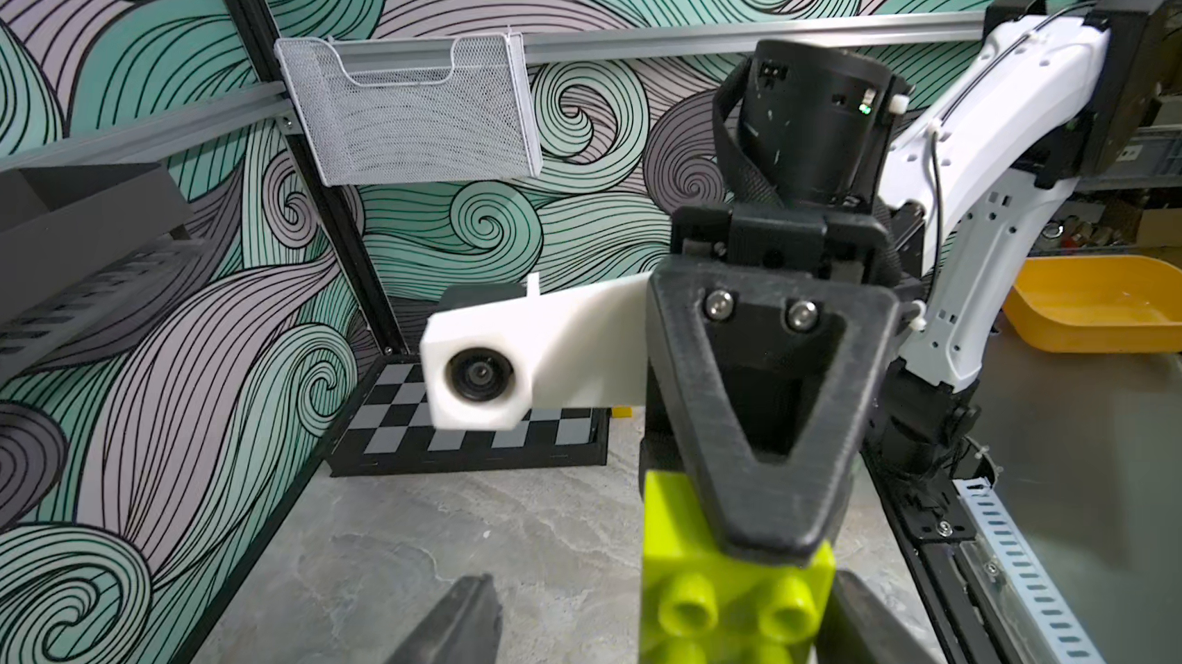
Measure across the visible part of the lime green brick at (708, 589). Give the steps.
True size ≈ 3.2 cm
Opposite edges: (641, 583), (827, 600)
Size in the image = √((827 - 641)² + (600 - 583)²) = 187 px
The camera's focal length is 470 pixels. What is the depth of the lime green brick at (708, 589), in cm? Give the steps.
Distance from the camera = focal length × true size / size in the image = 470 × 3.2 / 187 = 8.0 cm
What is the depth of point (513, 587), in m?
0.482
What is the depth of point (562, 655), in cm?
43.3
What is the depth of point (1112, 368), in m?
0.684
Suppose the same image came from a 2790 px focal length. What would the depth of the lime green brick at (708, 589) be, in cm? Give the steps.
Distance from the camera = focal length × true size / size in the image = 2790 × 3.2 / 187 = 47.7 cm
